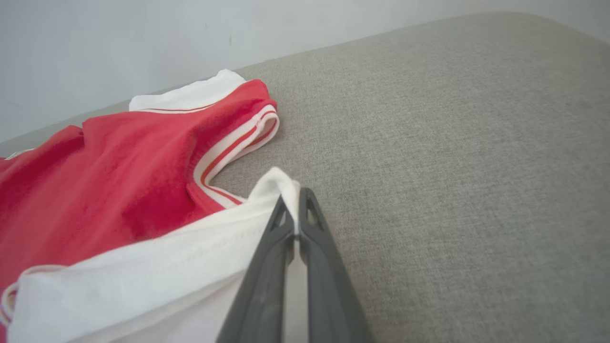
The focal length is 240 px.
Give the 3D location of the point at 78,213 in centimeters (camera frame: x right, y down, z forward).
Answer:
(-14.3, 2.8, 14.3)

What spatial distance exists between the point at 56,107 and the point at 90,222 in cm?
62.8

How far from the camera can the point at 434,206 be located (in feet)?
0.398

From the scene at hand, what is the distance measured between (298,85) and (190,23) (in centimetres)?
32.8

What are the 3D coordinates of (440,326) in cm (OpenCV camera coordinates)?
(5.4, 6.3, 9.2)

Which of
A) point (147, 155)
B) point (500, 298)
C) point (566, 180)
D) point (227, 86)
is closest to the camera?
point (500, 298)

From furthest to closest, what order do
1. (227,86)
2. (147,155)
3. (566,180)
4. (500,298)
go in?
(227,86)
(147,155)
(566,180)
(500,298)

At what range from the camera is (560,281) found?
92 millimetres

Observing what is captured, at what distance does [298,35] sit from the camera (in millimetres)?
432

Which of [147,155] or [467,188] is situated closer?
[467,188]

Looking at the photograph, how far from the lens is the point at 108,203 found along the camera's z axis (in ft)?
0.472

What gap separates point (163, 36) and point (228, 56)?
0.389 feet

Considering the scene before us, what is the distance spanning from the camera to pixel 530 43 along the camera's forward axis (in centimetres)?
21.2

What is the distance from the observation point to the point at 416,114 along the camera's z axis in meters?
0.166

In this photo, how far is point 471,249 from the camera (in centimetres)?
10.6

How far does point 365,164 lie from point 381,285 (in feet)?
0.223

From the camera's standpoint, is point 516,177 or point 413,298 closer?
point 413,298

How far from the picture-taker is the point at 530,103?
0.156 m

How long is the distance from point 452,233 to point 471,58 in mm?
177

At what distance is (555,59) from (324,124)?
0.207m

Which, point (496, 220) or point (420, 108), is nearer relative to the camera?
point (496, 220)

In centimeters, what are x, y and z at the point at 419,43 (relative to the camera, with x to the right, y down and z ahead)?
(12.0, -13.3, 24.5)

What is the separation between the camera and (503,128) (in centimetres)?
14.5
